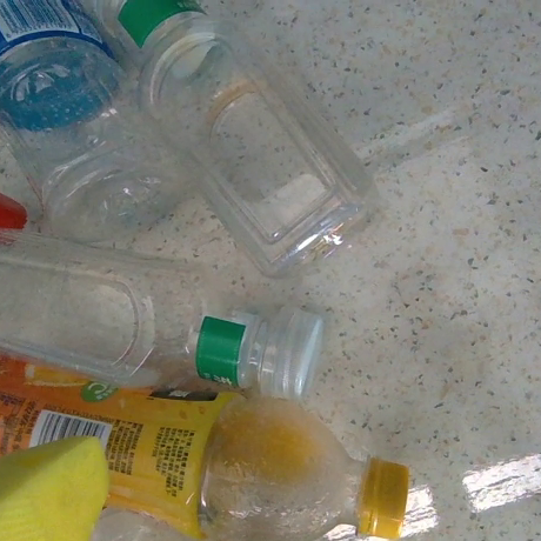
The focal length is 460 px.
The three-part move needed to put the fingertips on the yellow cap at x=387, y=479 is 0.024 m to the right, 0.083 m down and 0.067 m forward.
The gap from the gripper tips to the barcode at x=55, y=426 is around 0.154 m.
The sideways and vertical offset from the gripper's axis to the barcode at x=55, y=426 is 0.115 m to the left and 0.066 m down.
